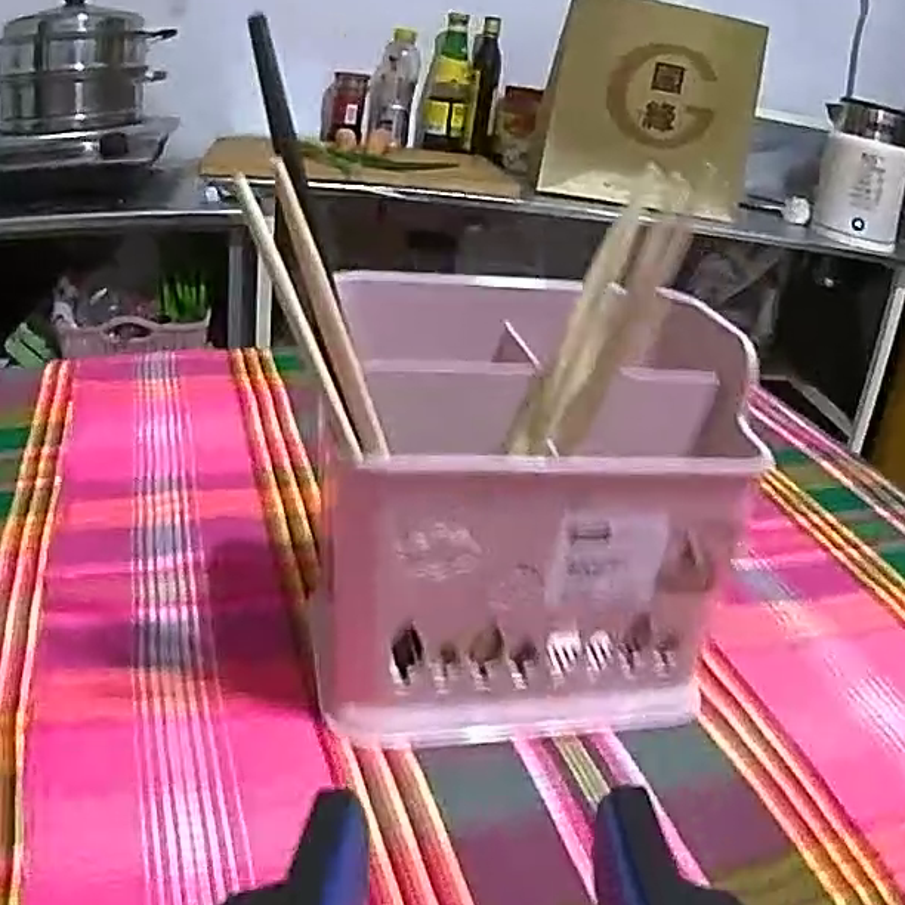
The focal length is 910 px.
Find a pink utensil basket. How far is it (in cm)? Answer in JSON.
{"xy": [491, 596], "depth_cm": 29.6}
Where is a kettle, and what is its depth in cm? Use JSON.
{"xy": [870, 156], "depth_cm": 118.9}
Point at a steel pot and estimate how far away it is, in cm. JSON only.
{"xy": [73, 68], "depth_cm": 105.8}
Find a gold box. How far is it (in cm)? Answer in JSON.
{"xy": [648, 89], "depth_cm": 110.2}
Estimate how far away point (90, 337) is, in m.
1.16
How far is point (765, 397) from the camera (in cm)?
65.6
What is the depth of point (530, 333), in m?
0.34
